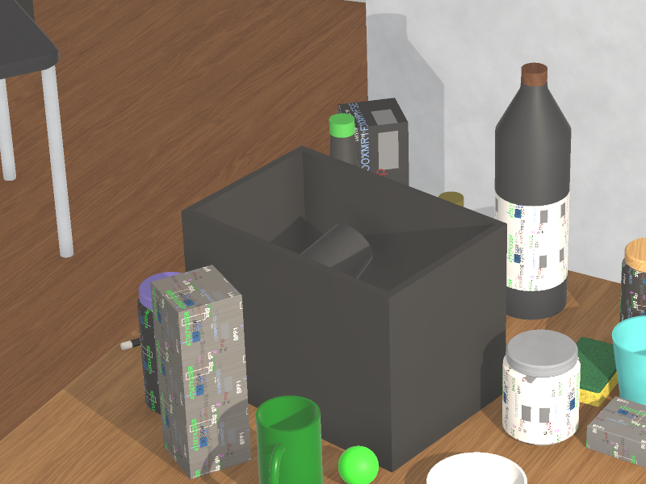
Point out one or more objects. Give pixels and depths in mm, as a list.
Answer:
- box [201,370]: 2345 mm
- jar [541,387]: 2394 mm

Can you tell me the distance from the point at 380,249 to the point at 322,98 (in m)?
2.67

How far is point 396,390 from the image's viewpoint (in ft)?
7.74

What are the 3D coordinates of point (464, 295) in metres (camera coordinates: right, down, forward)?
(0.153, 0.058, 2.403)

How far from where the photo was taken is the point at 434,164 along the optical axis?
3093 millimetres

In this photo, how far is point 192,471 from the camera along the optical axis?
7.873 feet

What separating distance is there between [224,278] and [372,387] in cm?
19.6

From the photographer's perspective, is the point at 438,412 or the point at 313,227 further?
the point at 313,227

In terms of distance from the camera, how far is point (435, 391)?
7.937 ft

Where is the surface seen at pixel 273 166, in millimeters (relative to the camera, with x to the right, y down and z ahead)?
(-57, -86, 2555)

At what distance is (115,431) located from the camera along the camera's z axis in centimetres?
248.7

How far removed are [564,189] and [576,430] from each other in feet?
1.00

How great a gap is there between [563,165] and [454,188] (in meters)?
0.52

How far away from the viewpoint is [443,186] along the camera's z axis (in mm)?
3101

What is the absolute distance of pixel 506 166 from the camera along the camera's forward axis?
2.58 metres

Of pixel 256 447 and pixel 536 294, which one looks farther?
pixel 536 294

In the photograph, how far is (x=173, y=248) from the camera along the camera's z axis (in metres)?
4.62

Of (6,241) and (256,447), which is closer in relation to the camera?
(256,447)
